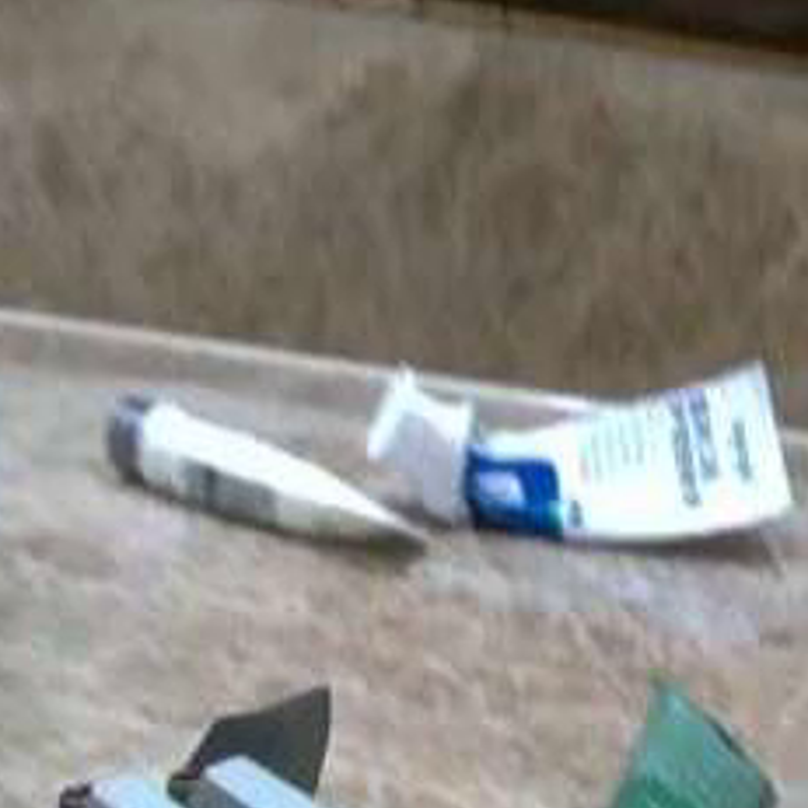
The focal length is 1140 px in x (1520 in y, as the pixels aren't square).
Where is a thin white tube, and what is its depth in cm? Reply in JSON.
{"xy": [253, 477], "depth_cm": 38.6}
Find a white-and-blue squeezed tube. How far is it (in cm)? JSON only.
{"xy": [606, 463], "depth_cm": 43.2}
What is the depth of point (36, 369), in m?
0.482
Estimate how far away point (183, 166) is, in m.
0.518
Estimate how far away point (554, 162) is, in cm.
51.2
